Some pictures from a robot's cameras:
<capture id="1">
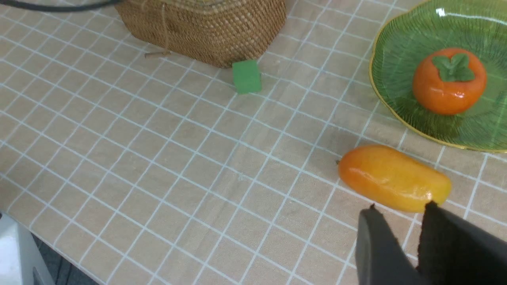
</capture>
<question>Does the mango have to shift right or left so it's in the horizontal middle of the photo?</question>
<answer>Left.</answer>
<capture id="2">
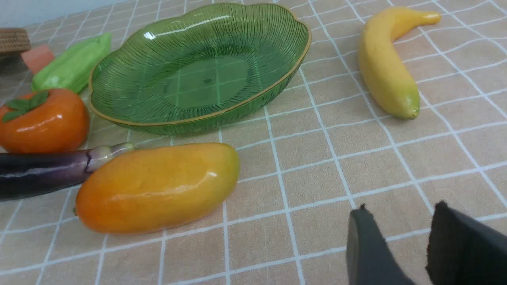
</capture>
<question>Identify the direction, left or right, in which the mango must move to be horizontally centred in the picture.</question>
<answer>Right.</answer>
